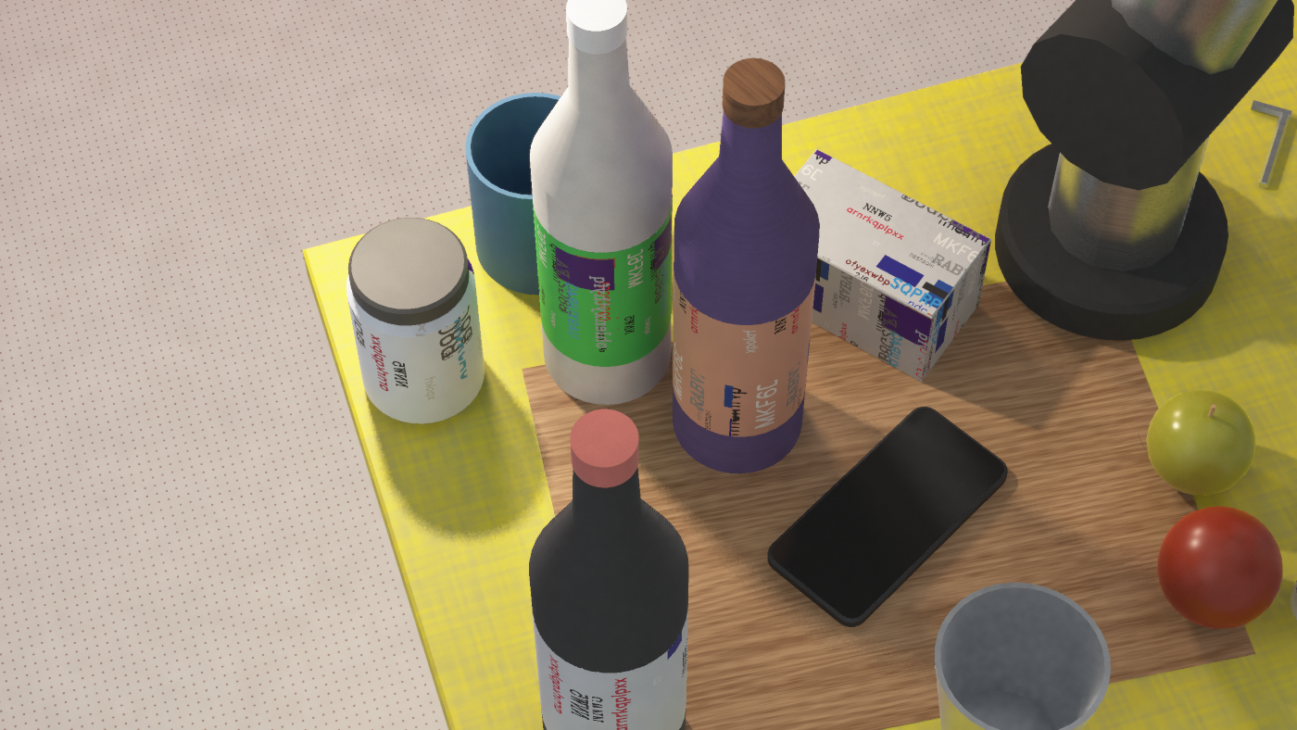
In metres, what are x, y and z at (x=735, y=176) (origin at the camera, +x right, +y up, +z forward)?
(0.043, 0.094, 1.207)

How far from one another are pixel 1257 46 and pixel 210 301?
136.0 cm

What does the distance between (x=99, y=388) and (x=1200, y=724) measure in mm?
1357

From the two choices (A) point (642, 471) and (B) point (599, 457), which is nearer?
(B) point (599, 457)

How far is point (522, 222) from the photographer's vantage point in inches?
55.47

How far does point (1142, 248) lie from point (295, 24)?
141.7cm

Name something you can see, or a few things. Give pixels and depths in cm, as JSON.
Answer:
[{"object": "phone", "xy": [887, 516], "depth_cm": 137.1}]

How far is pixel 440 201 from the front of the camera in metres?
2.493

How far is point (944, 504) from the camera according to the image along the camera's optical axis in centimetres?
137.5

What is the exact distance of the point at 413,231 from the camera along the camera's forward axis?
1352mm

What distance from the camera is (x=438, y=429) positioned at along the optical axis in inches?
55.70

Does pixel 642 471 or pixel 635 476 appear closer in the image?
pixel 635 476

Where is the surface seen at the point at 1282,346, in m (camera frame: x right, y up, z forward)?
(0.378, 0.011, 1.445)

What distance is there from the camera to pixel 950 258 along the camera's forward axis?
139.9cm

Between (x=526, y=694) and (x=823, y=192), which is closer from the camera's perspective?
(x=526, y=694)

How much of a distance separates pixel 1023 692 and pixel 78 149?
59.58 inches

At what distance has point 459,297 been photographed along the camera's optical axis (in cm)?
133.8

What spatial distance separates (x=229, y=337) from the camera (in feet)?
7.870
